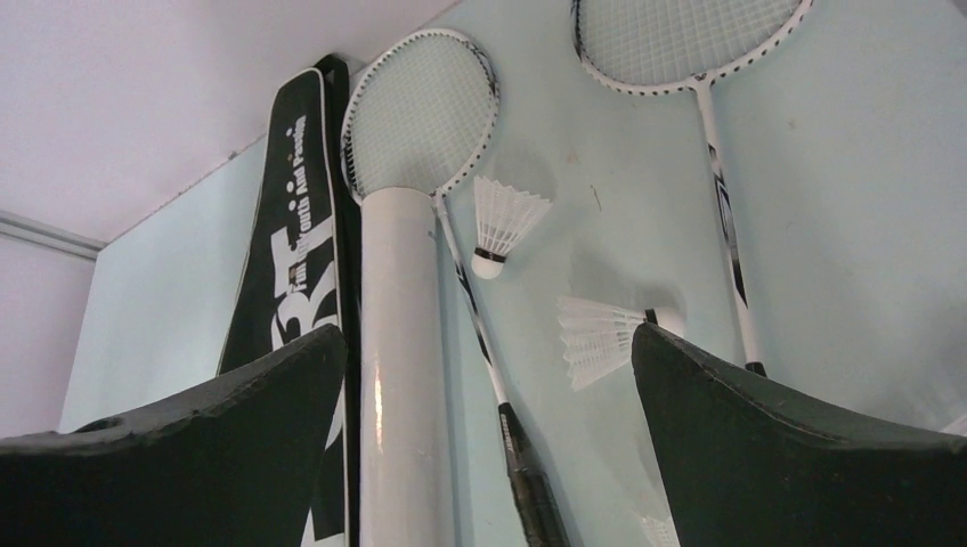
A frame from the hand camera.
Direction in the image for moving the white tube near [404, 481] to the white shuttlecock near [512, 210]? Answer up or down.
up

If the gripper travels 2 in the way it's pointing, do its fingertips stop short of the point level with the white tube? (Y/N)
N

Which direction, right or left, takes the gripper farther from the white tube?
right

